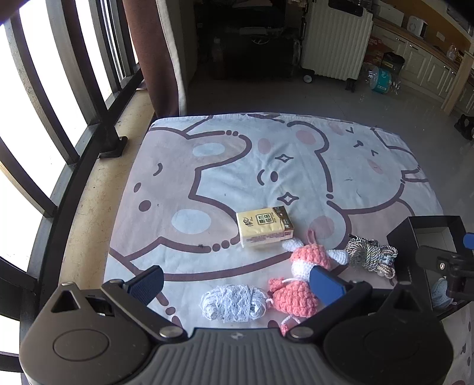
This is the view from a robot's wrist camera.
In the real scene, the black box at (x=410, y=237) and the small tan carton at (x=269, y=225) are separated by 0.232 metres, point to point.
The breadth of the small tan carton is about 0.074 metres.
